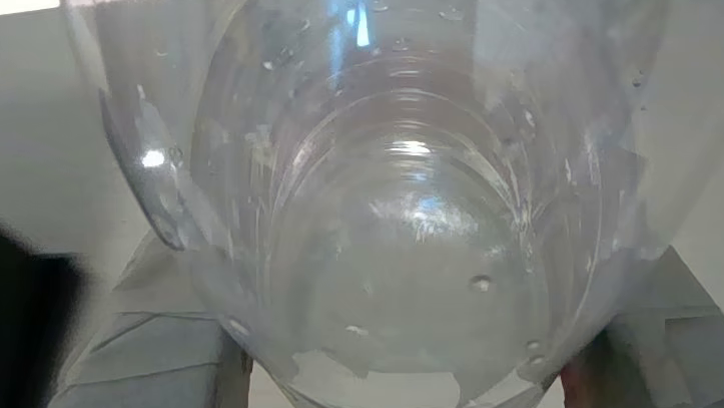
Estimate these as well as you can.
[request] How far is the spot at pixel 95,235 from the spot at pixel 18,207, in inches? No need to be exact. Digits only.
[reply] 3
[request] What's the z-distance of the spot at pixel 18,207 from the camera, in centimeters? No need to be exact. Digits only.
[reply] 44
